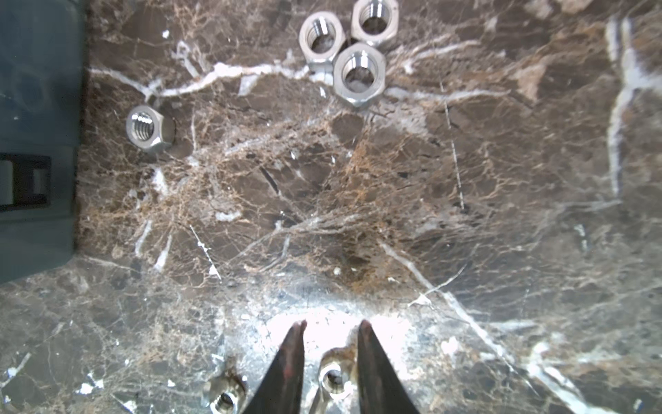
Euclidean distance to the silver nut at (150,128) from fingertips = 6 inches.
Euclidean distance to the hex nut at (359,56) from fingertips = 5 inches.
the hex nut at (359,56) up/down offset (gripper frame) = 4 inches up.
